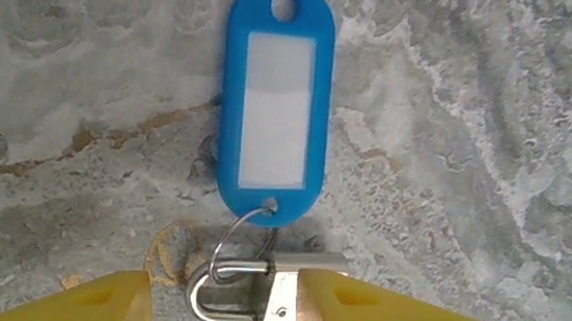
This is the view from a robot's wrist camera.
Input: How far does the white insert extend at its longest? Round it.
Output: Approximately 3 cm.
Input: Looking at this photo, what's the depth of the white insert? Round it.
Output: Approximately 11 cm.
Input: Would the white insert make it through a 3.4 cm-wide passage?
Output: Yes.
